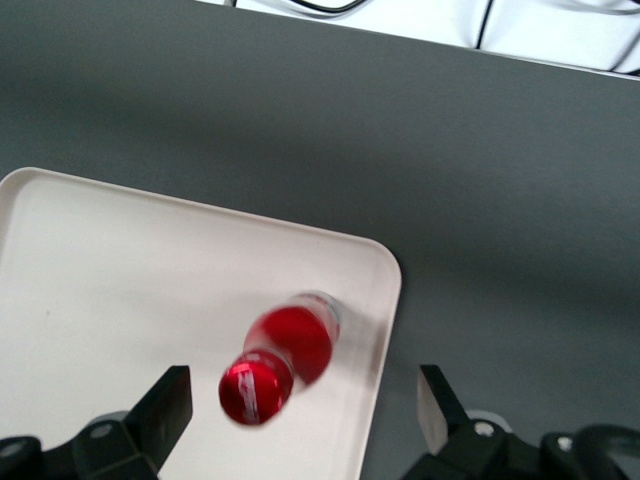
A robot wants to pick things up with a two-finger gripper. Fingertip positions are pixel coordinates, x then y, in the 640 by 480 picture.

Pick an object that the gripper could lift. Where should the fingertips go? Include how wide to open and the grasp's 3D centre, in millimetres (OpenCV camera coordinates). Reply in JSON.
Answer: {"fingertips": [[225, 339], [308, 404]], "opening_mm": 51, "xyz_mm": [-28, 64, 187]}

